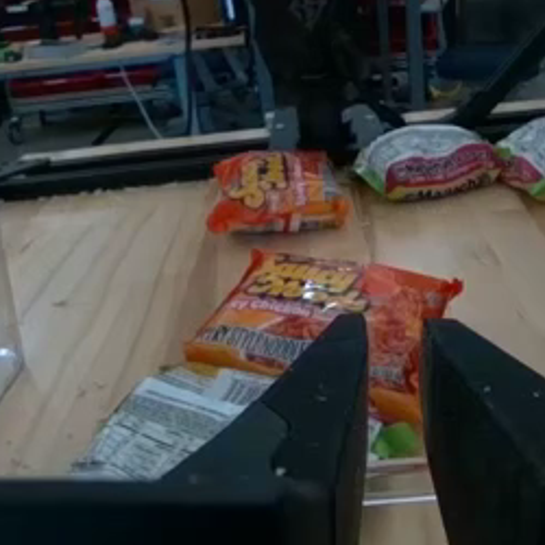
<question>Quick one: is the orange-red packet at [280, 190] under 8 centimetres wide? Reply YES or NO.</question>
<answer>NO.</answer>
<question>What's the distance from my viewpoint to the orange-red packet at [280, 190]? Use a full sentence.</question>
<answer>By my estimate, the orange-red packet at [280, 190] is 60.7 centimetres from the camera.</answer>
